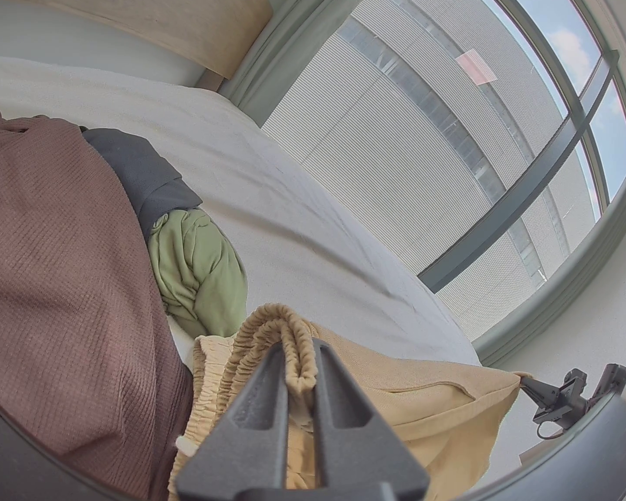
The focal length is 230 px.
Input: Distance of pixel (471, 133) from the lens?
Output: 100.7 centimeters
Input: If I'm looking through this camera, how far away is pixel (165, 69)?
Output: 51.7 centimeters
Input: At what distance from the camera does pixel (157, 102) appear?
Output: 36.4 centimeters
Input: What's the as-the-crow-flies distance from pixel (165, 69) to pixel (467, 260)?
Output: 173.2 centimeters
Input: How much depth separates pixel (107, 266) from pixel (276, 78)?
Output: 71.2 centimeters
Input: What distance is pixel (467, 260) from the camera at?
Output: 122.2 centimeters
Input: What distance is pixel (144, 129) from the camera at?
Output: 27.5 centimeters
